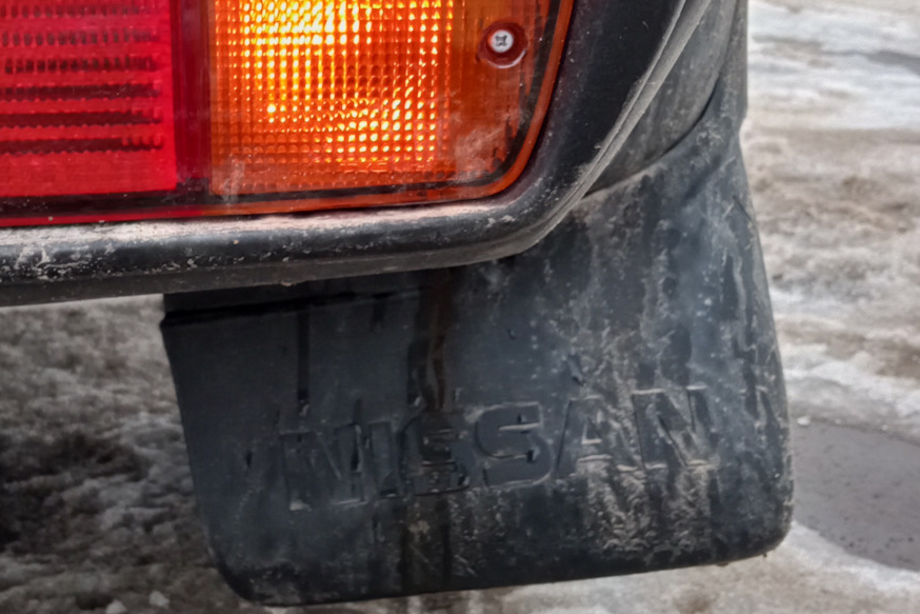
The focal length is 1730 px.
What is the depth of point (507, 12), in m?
0.471
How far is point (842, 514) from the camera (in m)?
0.845
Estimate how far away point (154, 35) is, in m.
0.464
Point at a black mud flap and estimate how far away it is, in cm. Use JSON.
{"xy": [503, 405], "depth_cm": 62.2}
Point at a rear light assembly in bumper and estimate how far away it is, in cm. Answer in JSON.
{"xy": [208, 25], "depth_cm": 46.5}
